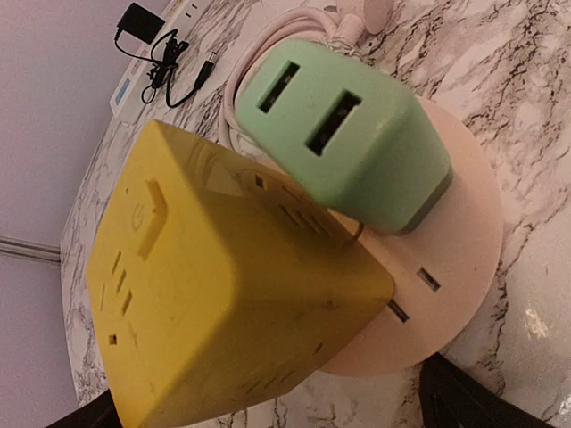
- In a 1x2 grid whose cells are indexed by increasing x, which cell contains the white power strip, column 0 or column 1?
- Column 0.
- If the photo were mistakenly rotated 180 degrees and then flipped left-to-right, which side of centre would the white power strip be on, left or right?
- Left.
- Would pulling the green adapter at [342, 125] toward the yellow cube socket mean dragging it to the right in the image?
- No.
- Sweeping the yellow cube socket closer to the black adapter at [139, 22]: fingers go on which side of the yellow cube socket, right or left, in the camera view?
- Right.
- Suppose another picture is butted against this photo's left edge. Is the black adapter at [139, 22] nearer that shared border than the opposite edge?
- Yes.
